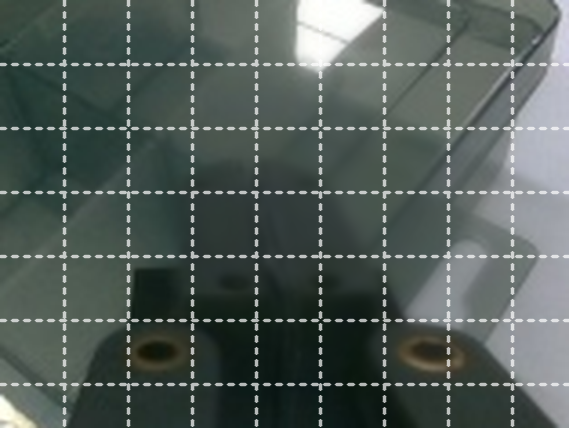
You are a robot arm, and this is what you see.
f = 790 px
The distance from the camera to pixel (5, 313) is 127 mm.
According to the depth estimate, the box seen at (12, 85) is 172 mm from the camera.
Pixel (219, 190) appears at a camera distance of 97 mm.
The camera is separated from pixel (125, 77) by 164 mm.
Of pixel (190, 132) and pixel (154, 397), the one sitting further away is pixel (190, 132).
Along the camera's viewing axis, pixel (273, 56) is 164 mm out.
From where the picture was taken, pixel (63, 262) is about 127 mm away.
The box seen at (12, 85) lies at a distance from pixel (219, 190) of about 96 mm.
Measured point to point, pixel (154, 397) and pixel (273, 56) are 112 mm apart.
